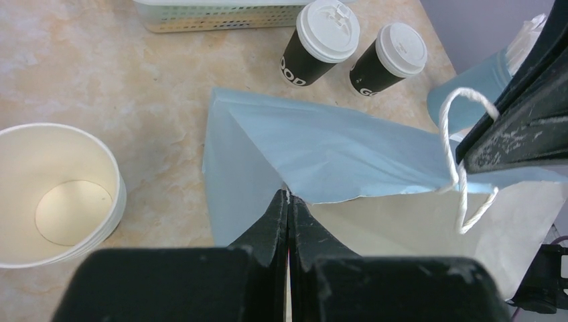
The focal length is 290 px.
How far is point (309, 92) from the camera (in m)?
0.48
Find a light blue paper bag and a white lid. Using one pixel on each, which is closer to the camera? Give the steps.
Light blue paper bag: pixel (302, 159), depth ≈ 16.5 cm
White lid: pixel (401, 46), depth ≈ 42.9 cm
Comparison: 16.5 < 42.9
Answer: light blue paper bag
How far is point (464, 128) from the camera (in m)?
0.58
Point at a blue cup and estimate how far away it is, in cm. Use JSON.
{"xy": [485, 77], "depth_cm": 49.7}
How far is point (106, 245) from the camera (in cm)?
31.4
